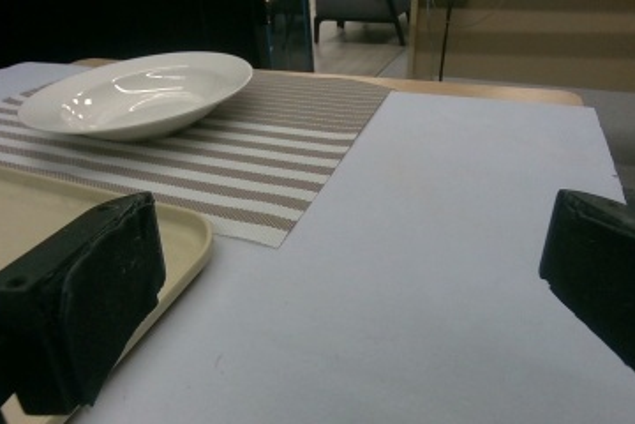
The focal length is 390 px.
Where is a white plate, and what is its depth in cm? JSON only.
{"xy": [136, 99], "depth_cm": 41.6}
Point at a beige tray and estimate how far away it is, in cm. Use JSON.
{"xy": [11, 205], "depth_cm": 27.2}
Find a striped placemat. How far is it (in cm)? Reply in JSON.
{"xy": [242, 168], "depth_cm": 30.0}
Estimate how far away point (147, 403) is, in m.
0.156
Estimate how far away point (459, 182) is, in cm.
26.6
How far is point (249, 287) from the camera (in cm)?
20.2
